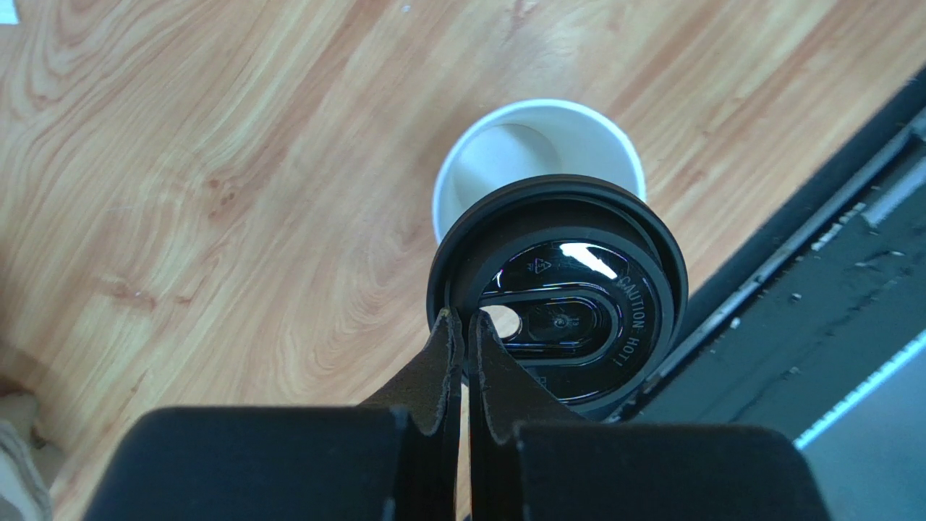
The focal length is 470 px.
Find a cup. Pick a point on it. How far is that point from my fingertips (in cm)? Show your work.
Where the fingertips would meet: pixel (467, 324), depth ≈ 14.9 cm
Cup: pixel (522, 152), depth ≈ 27.3 cm
Ahead = object depth - fingertip depth = 27.3 - 14.9 = 12.4 cm
Right of the fingertips ≈ 3.1 cm
Down from the fingertips ≈ -8.4 cm
Distance = √(ahead² + right² + down²) = √(12.4² + 3.1² + (-8.4)²) = 15.3 cm
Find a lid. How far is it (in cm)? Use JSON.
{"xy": [566, 304], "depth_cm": 15.1}
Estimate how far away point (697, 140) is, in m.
0.282
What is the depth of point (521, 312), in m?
0.152
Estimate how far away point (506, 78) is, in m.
0.263
